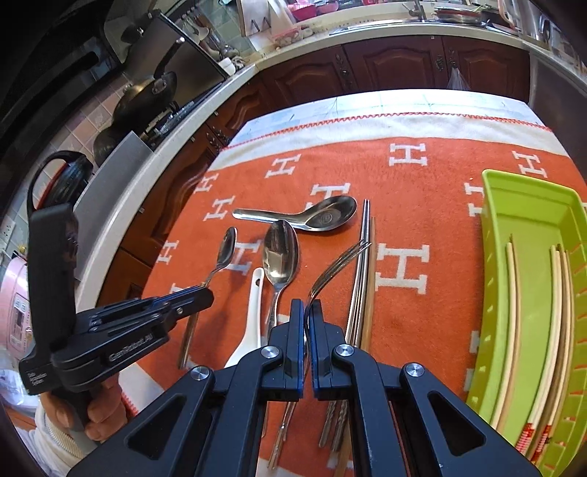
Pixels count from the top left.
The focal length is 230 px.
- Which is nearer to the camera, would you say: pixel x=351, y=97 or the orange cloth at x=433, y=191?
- That would be the orange cloth at x=433, y=191.
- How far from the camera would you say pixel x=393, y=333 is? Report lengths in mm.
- Approximately 152 millimetres.
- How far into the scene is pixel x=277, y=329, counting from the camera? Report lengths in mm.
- The depth is 98 millimetres.
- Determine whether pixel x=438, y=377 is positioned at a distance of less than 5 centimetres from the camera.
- no
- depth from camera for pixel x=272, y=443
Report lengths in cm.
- Pixel x=272, y=443 sits about 13.5 centimetres away.
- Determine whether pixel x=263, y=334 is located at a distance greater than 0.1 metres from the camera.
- yes
